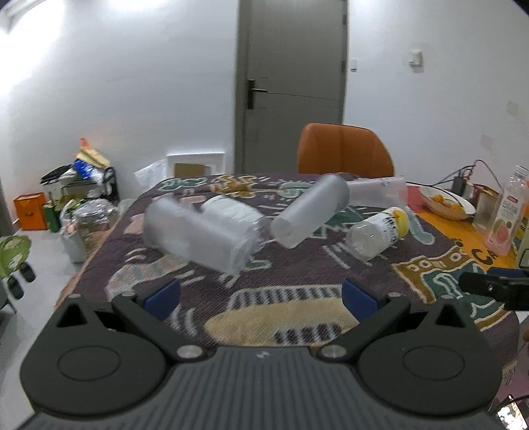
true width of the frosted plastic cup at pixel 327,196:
6.5 cm
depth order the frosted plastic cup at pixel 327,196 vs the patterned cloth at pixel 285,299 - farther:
The frosted plastic cup
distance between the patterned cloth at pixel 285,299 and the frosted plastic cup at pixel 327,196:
22.1 cm
